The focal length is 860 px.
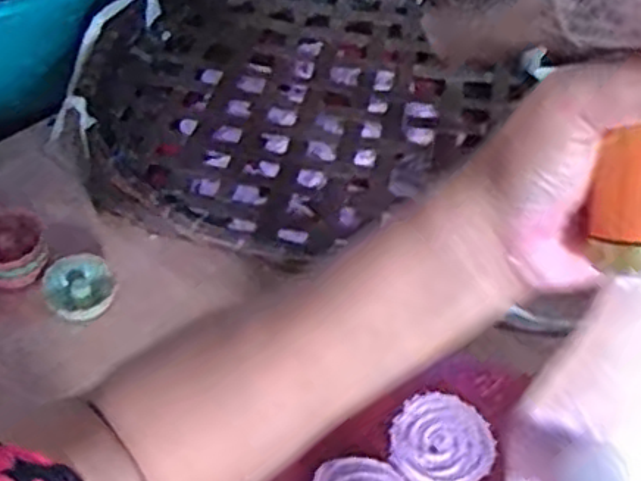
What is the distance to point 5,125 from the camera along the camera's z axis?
1014 mm

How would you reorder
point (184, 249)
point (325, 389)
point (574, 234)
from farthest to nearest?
point (184, 249) → point (325, 389) → point (574, 234)

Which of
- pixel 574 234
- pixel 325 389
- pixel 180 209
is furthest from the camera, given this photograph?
pixel 180 209

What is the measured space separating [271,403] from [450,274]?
10.5 centimetres

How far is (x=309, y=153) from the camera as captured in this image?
2.723 ft

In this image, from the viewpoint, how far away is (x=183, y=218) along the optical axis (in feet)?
2.297

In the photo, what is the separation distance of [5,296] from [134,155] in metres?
0.165

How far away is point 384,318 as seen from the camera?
1.152 feet

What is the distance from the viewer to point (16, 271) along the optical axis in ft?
2.404

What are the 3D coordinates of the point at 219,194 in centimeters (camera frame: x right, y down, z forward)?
(-9.2, -4.2, 79.0)

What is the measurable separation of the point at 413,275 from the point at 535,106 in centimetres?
8.3

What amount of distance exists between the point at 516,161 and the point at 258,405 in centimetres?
16.3

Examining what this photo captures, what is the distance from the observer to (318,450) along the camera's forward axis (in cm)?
62.3

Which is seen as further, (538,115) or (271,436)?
(271,436)

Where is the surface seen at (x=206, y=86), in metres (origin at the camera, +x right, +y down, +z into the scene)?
(-0.115, -0.156, 0.877)

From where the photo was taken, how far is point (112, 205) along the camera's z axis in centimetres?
76.9

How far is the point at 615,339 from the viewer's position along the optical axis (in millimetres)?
329

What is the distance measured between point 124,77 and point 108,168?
0.151m

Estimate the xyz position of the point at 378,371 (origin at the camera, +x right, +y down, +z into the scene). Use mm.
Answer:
(25, 56, 366)

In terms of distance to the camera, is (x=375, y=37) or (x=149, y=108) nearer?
(x=149, y=108)

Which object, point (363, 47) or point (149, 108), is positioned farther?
point (363, 47)

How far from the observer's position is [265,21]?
1.000 meters

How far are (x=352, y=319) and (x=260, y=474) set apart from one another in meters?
0.102
